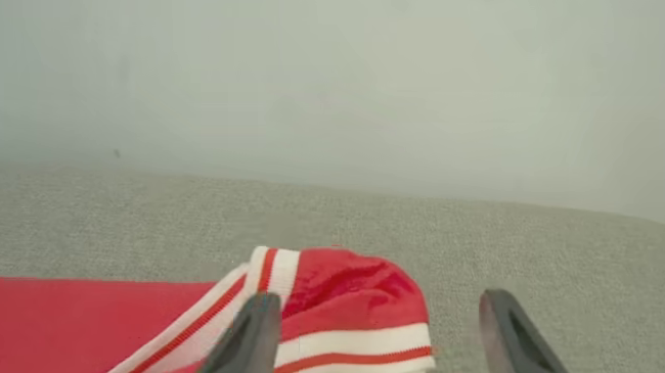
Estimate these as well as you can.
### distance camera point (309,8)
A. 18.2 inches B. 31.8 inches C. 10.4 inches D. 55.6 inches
A

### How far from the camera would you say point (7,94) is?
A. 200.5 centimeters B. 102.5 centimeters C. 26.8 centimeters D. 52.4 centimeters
D

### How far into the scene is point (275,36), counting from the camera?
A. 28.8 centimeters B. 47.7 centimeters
B

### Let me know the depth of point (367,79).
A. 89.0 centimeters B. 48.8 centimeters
B

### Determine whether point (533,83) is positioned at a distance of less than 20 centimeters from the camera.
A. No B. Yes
A

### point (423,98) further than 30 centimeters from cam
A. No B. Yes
B

